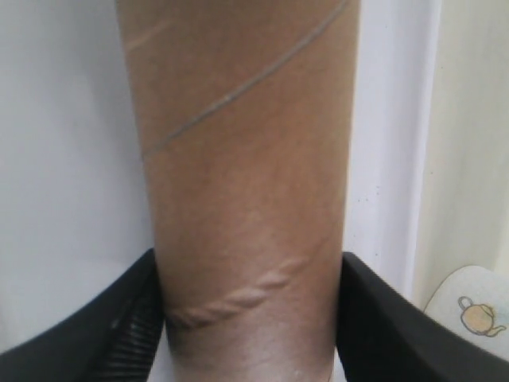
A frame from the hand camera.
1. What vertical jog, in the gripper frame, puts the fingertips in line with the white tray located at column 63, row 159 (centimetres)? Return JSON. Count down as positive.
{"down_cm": -3.6}
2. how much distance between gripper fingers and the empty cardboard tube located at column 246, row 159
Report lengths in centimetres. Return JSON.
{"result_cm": 5.8}
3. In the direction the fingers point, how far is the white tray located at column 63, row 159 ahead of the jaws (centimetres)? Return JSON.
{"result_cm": 0.7}
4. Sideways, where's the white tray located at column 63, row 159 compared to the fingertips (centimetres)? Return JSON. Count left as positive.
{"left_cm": 5.4}
